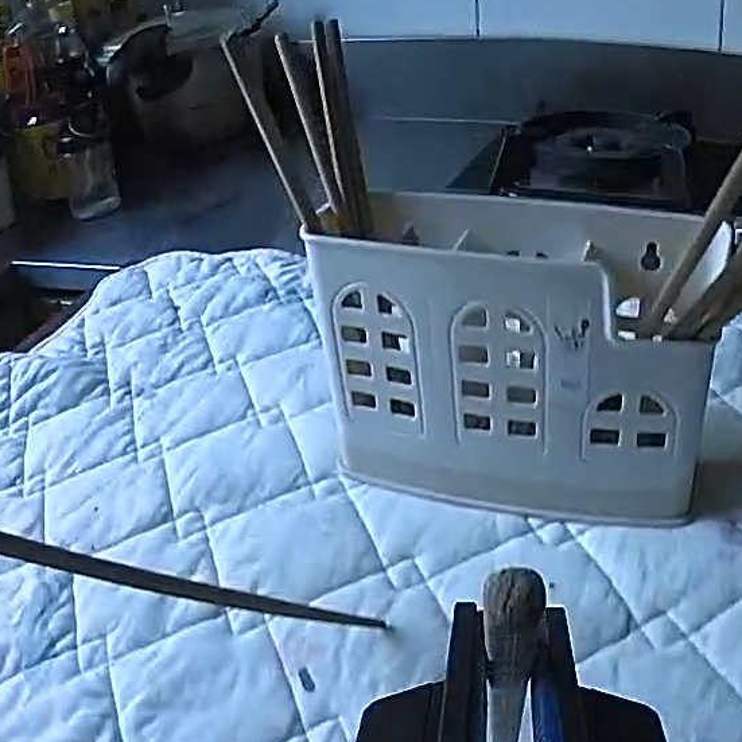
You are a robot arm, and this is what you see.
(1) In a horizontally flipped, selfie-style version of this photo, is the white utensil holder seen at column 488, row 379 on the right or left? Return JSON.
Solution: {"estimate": "left"}
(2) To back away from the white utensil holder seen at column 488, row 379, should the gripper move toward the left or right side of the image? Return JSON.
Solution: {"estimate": "left"}
